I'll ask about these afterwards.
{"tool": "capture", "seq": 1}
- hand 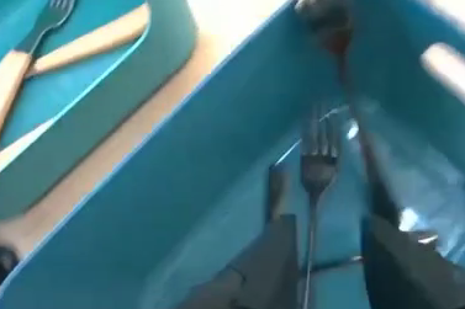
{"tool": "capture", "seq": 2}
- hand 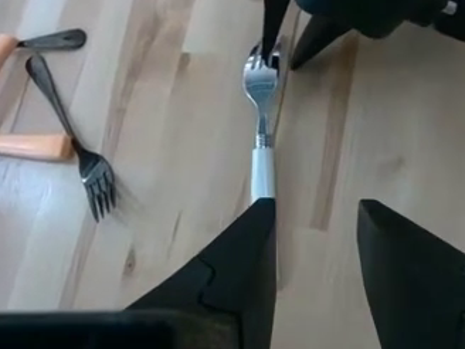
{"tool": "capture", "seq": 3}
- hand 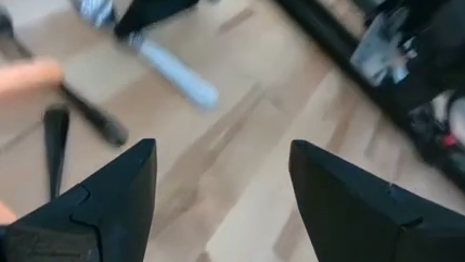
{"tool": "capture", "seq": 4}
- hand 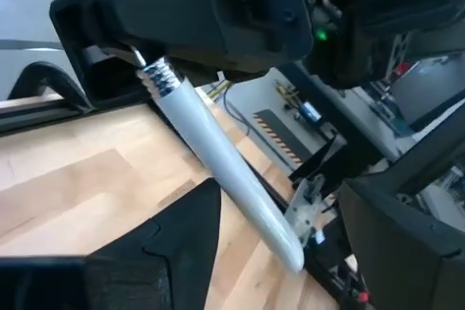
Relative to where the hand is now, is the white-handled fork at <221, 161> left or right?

Left

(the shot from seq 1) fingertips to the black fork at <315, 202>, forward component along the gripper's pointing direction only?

16.8 centimeters

